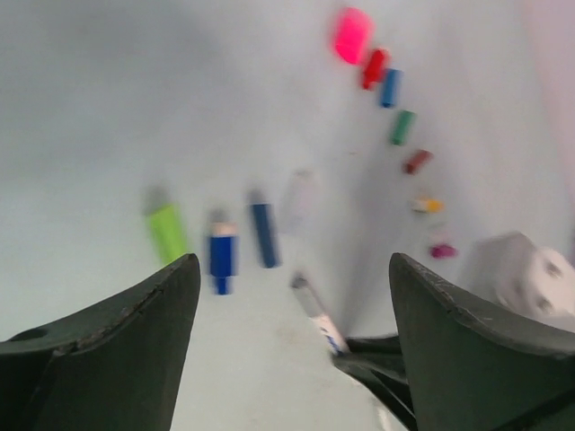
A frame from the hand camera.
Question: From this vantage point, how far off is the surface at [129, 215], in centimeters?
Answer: 18.9 cm

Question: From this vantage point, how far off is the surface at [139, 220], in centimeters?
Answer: 19.2 cm

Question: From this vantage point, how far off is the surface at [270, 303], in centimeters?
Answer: 25.3 cm

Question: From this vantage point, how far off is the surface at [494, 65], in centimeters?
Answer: 46.9 cm

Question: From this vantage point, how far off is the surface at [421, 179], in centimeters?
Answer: 36.9 cm

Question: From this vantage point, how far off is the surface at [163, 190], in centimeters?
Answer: 19.9 cm

